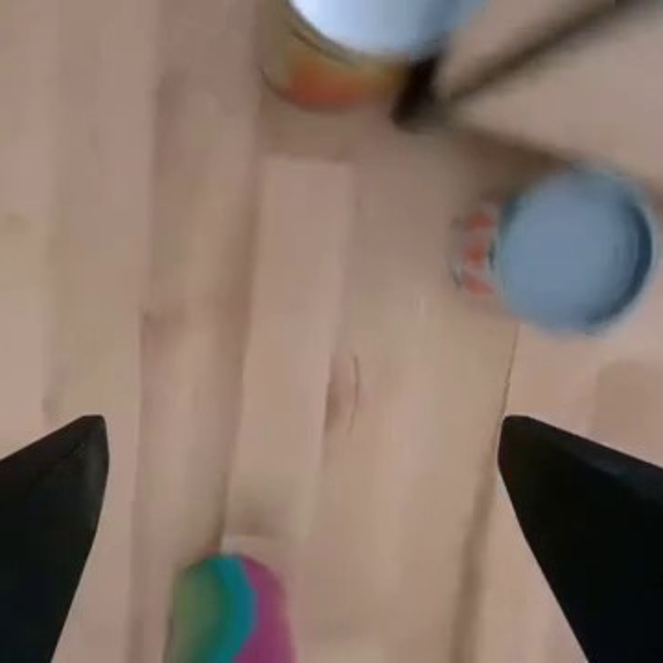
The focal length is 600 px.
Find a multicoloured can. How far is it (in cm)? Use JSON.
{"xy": [234, 599], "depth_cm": 27.2}
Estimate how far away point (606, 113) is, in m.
0.239
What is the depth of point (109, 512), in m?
0.305
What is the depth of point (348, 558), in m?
0.317
